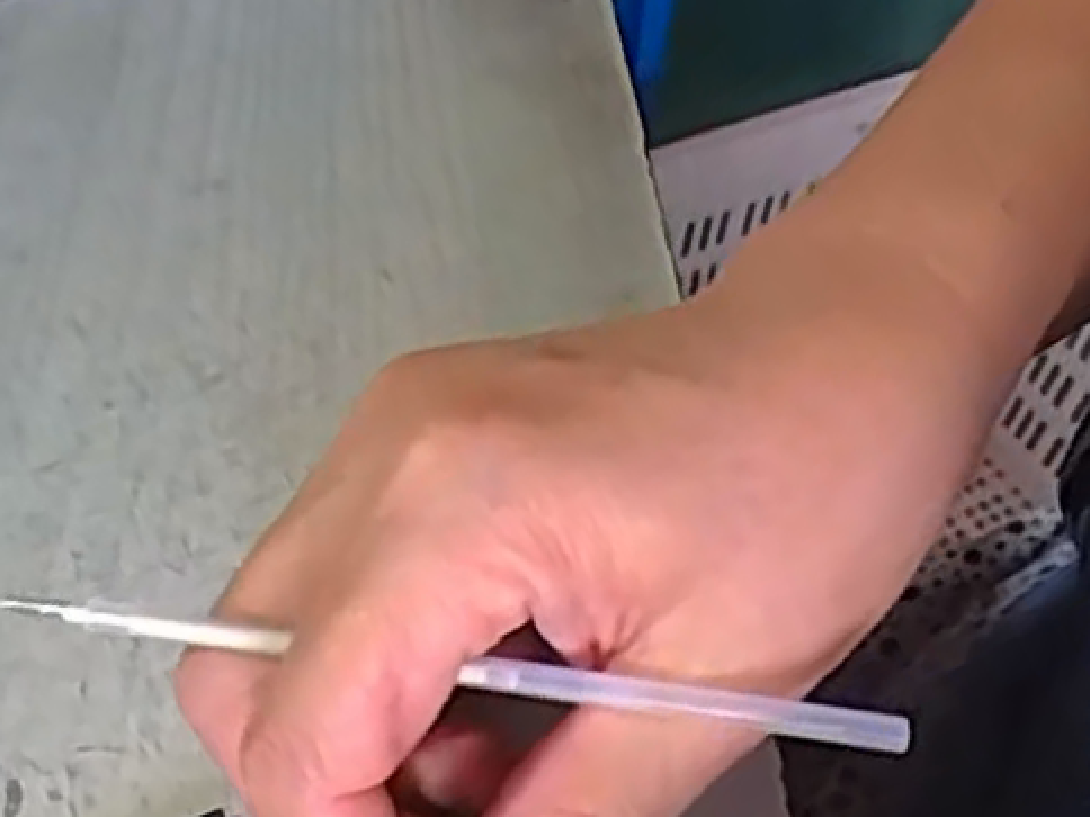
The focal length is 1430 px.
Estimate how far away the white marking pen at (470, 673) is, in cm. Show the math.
Edge pixels: (4, 599), (913, 737)
Actual size across the line of sight ≈ 12.7 cm
Size in the image = √((913 - 4)² + (737 - 599)²) = 919 px
Depth = focal length · actual size / size in the image = 1430 · 12.7 / 919 = 19.8 cm
